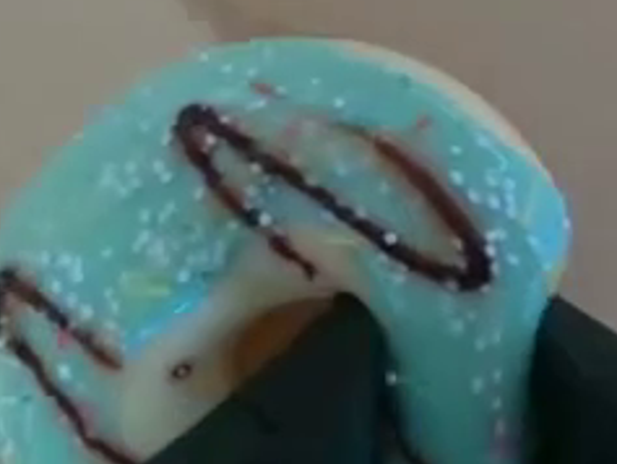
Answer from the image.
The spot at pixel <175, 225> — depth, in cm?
9.7 cm
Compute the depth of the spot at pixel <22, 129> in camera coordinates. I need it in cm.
12.9 cm
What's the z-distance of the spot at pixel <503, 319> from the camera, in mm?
91 mm
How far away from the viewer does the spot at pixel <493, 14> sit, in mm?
119 mm
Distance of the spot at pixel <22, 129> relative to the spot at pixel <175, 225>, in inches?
1.8 in
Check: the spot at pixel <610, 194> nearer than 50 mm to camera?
nope
